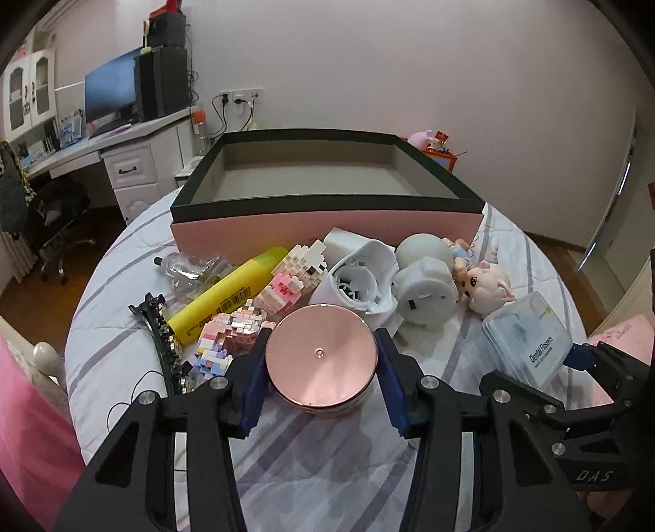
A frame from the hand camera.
Locate a white plastic housing and estimate the distance from the camera (m).
[354, 278], 0.158 m
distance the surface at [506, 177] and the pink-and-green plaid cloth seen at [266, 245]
I'd need a view that shows the pink-and-green plaid cloth, and this one doesn't.
Locate the yellow tube and estimate the distance from the camera (m).
[229, 299], 0.158 m
